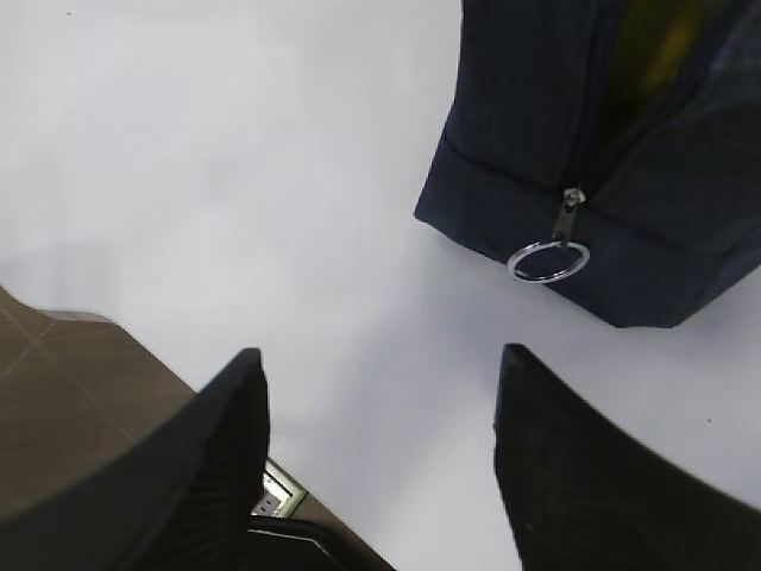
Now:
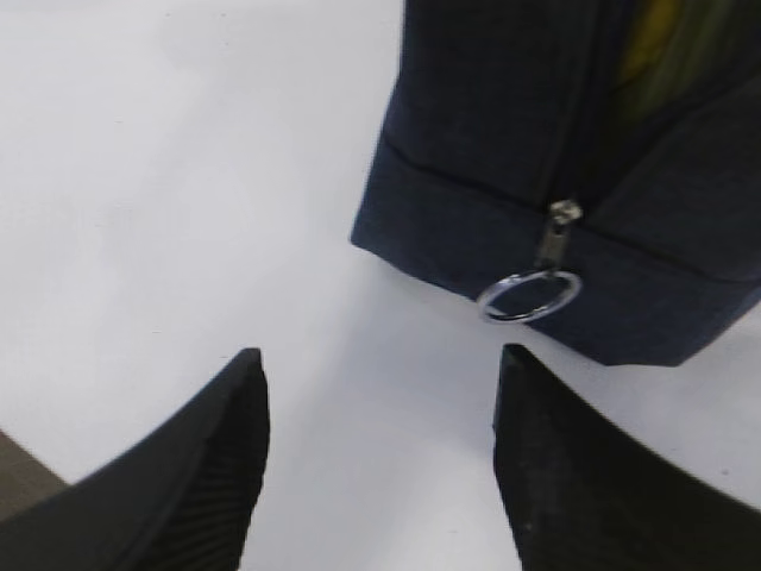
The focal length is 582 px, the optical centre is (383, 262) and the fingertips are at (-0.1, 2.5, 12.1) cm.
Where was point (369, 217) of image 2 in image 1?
[430, 196]
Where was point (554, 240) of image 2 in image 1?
[566, 218]
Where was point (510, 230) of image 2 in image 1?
[534, 208]
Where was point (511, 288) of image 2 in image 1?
[533, 253]
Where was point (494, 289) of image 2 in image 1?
[520, 253]
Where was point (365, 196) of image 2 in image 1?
[428, 180]
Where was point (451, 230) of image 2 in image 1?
[490, 207]
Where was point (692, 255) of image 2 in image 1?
[667, 233]
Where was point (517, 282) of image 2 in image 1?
[538, 248]
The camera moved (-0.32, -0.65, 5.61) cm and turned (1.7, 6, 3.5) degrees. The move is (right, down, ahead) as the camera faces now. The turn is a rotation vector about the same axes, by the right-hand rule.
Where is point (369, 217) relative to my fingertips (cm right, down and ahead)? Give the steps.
Match in image 1: (430, 196)
Lens distortion: small
Corrected for the turn = (430, 196) rotated by (-1.7, -6, -3.5) degrees = (365, 213)
Parallax in x = 365 - 369 = -4 px, too small to triangulate
Depth by eye ≈ 19.3 cm
Right of the camera = (x - centre x) · depth / focal length = (369 - 383) · 19.3 / 582 = -0.5 cm
Down from the camera = (y - centre y) · depth / focal length = (217 - 262) · 19.3 / 582 = -1.5 cm
Offset = (right, down, depth) - fingertips = (-0.5, -1.5, 19.3) - (-0.1, 2.5, 12.1) = (-0.4, -4.0, 7.2) cm
Between the fingers? no
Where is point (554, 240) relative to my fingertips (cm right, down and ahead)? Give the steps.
Match in image 1: (566, 218)
Lens distortion: small
Corrected for the turn = (566, 218) rotated by (-1.7, -6, -3.5) degrees = (498, 227)
Parallax in x = 498 - 554 = -56 px
Pixels from centre = 498 - 383 = 115 px
Depth = (focal length · move right - pixels from centre · move ahead) / parallax = (582 · (-0.32) - 115 · 5.61) / (-56) = (-186.24 - 645.15) / (-56) = -831.39 / (-56) = 14.8 cm
Right of the camera = (x - centre x) · depth / focal length = (554 - 383) · 14.8 / 582 = 4.3 cm
Down from the camera = (y - centre y) · depth / focal length = (240 - 262) · 14.8 / 582 = -0.6 cm
Offset = (right, down, depth) - fingertips = (4.3, -0.6, 14.8) - (-0.1, 2.5, 12.1) = (4.4, -3.1, 2.7) cm
Between the fingers? no
